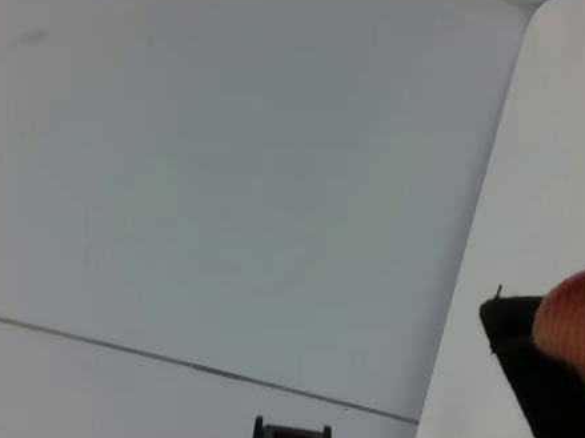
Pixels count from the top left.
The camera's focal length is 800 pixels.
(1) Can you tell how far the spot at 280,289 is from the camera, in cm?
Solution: 73.6 centimetres.
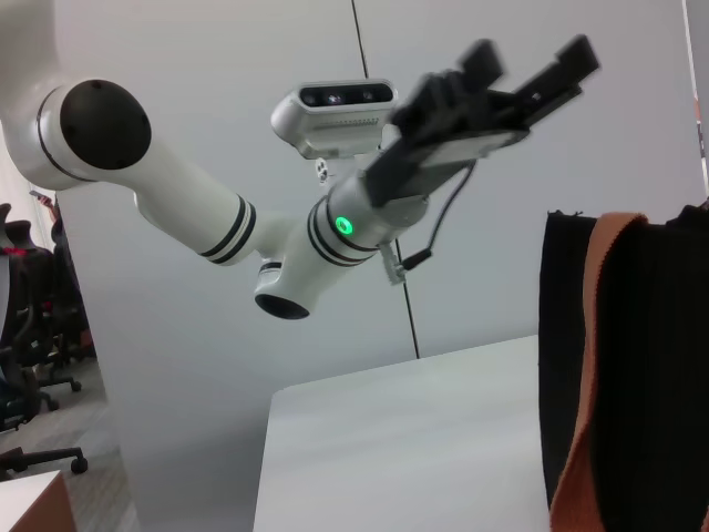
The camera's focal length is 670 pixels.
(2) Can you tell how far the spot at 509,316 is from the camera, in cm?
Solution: 87.6 centimetres.
